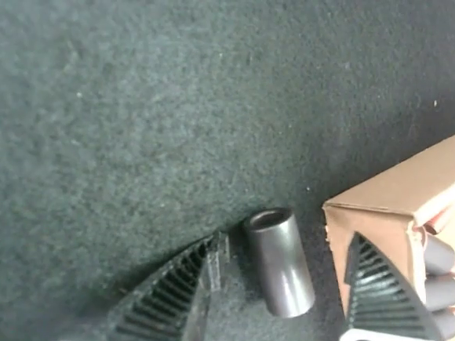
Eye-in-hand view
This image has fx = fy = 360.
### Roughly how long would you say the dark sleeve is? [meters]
0.040 metres

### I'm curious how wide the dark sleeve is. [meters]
0.019 metres

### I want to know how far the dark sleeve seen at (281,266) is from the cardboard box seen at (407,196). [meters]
0.063 metres

